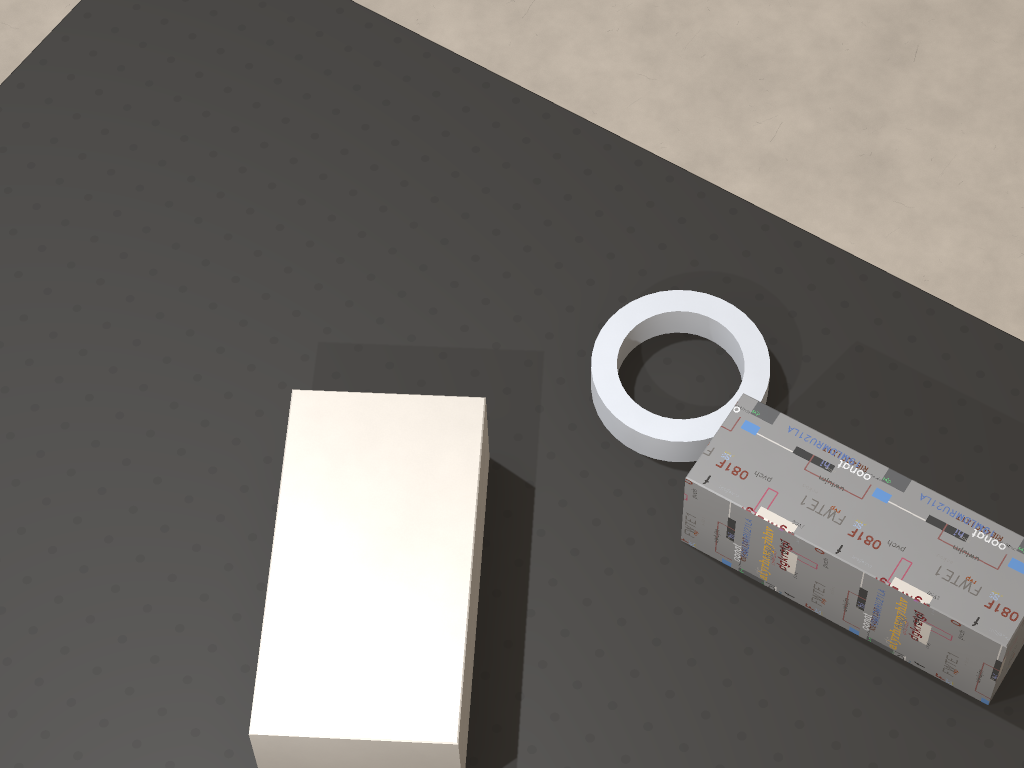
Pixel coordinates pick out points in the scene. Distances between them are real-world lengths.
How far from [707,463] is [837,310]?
0.190 metres

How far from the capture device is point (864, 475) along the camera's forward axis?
4.637 ft

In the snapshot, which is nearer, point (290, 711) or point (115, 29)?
point (290, 711)

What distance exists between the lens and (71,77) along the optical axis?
166.9 centimetres

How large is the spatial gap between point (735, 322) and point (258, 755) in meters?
0.393

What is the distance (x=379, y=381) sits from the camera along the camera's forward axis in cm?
154.1

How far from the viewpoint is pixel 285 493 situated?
142.3 centimetres

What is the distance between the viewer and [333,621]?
54.34 inches

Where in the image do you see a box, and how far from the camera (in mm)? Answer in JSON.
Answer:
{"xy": [860, 546], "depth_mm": 1390}

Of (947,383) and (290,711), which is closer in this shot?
(290,711)

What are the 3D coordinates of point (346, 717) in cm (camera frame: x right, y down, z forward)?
(-8.8, 17.7, 135.1)

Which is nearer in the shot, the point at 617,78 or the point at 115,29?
the point at 115,29

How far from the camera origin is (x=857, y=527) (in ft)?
4.581

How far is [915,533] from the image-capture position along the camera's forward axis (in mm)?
1393

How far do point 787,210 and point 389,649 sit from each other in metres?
1.304

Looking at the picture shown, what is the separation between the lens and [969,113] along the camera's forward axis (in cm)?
264.6

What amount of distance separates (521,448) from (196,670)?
23.4 centimetres

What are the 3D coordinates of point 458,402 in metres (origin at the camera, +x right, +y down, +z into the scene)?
(-0.031, 0.011, 1.451)
